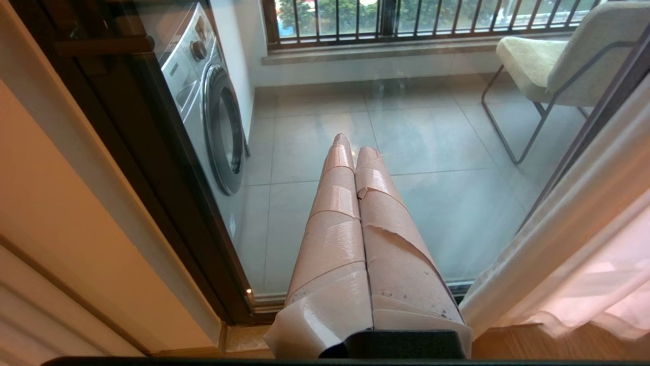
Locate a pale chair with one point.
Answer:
[549,61]

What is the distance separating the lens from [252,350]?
106.7 cm

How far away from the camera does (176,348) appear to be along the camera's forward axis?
102.5 cm
